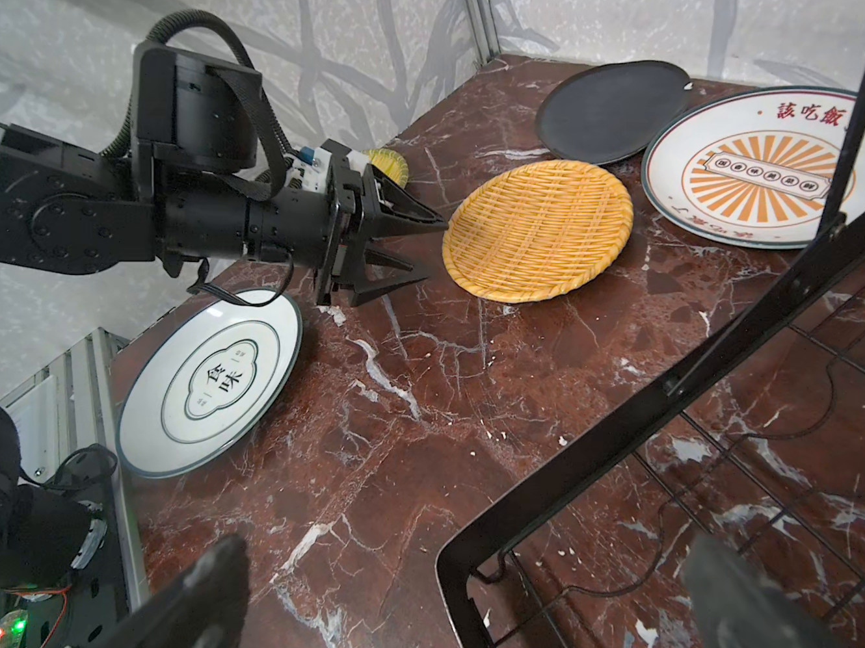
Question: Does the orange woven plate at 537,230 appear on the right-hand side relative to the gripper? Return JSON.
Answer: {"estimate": true}

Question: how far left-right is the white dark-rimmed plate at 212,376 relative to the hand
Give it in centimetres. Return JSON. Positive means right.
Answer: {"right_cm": -25}

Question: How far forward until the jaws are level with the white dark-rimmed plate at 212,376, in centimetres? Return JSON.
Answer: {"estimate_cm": 32}

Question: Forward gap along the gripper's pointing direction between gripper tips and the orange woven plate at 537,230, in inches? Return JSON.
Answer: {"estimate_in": 14}

